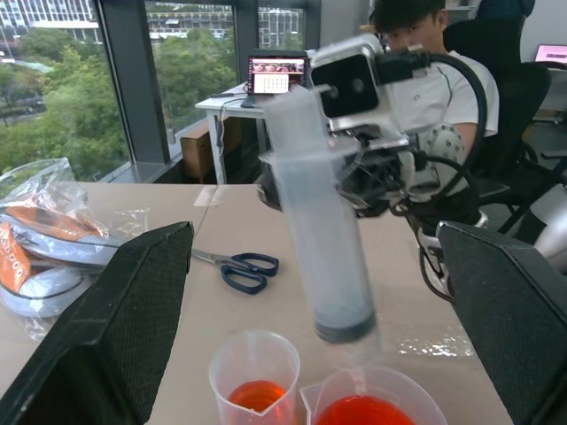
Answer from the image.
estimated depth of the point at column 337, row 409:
0.28m
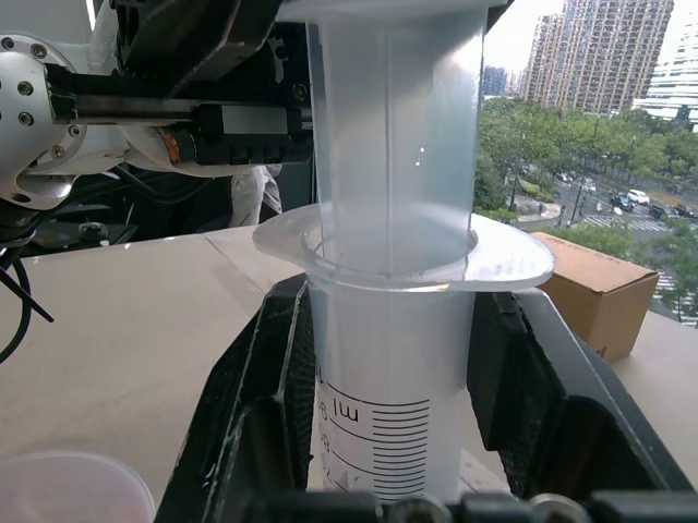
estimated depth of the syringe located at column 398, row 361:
0.08m
